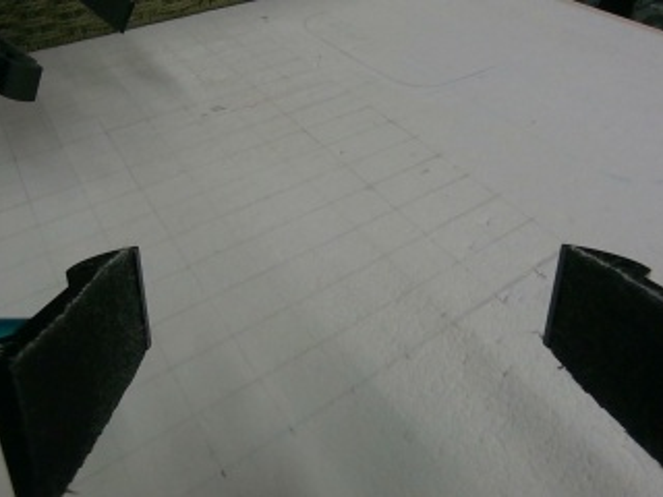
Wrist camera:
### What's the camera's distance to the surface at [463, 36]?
35.4 cm.

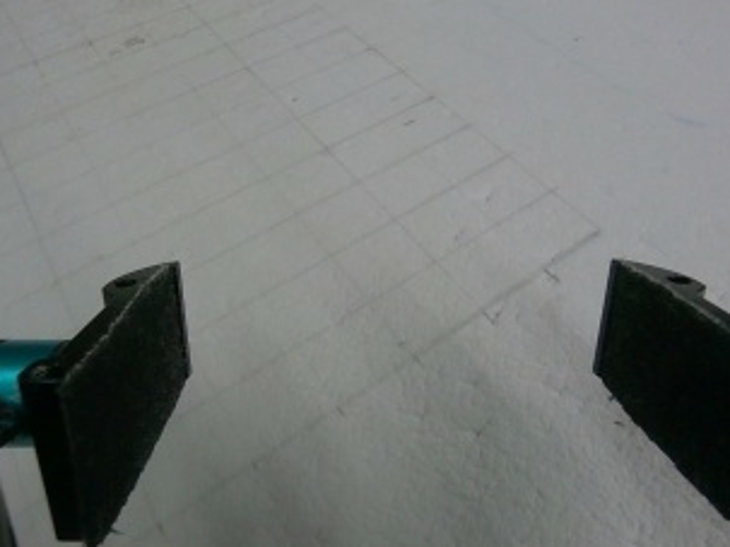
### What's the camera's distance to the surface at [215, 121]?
18.9 cm.

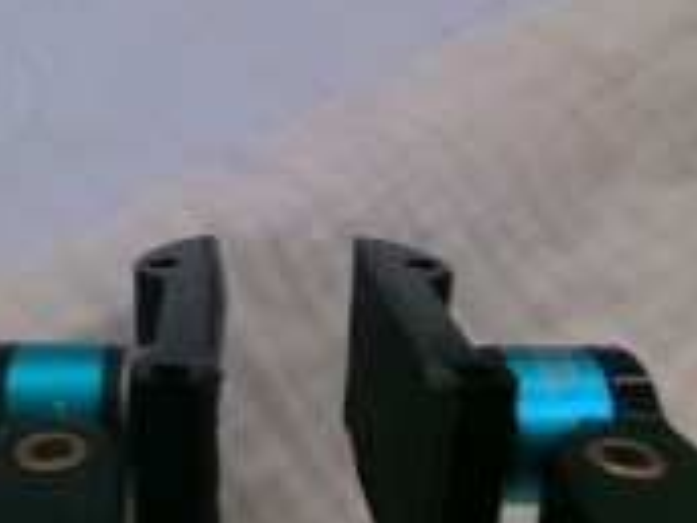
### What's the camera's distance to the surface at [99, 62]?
18.8 cm.

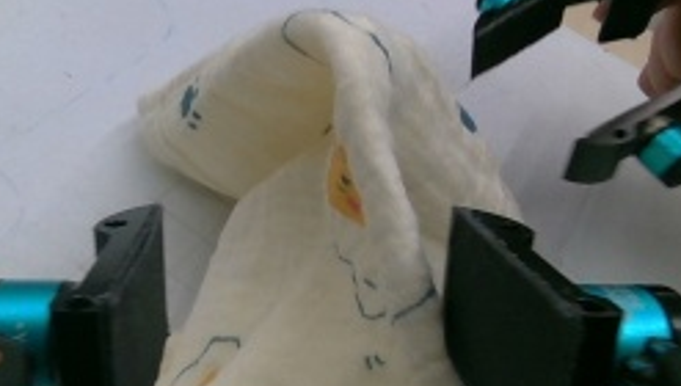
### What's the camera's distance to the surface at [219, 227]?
22.2 cm.

